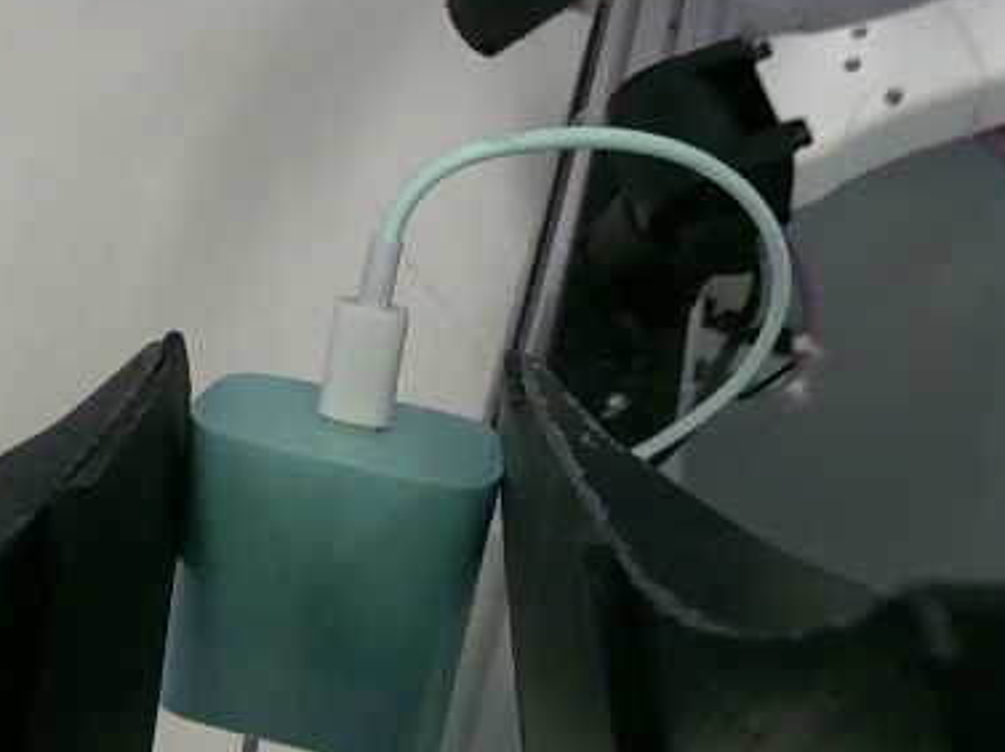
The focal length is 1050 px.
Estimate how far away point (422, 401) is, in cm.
50.2
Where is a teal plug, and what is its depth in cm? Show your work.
Location: (334, 537)
Edges: (280, 743), (350, 426)
Size in the image = √((350 - 280)² + (743 - 426)²) = 325 px
Physical size ≈ 4.2 cm
Distance = focal length × physical size / size in the image = 1050 × 4.2 / 325 = 13.6 cm
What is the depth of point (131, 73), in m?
0.574
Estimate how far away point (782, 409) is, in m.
0.547
